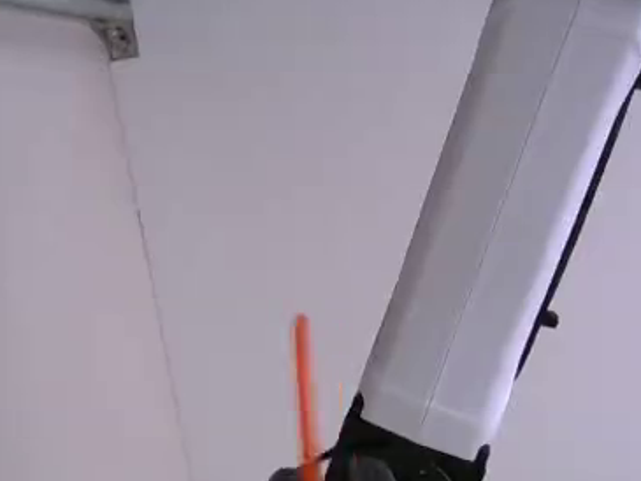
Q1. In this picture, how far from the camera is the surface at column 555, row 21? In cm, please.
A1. About 22.7 centimetres.

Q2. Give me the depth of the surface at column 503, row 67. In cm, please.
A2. About 23.5 centimetres.

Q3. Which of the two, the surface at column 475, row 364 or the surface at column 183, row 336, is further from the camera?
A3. The surface at column 183, row 336.

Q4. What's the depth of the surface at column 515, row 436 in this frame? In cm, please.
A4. About 81.1 centimetres.

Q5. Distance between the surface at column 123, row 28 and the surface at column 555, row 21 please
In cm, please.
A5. About 65.8 centimetres.

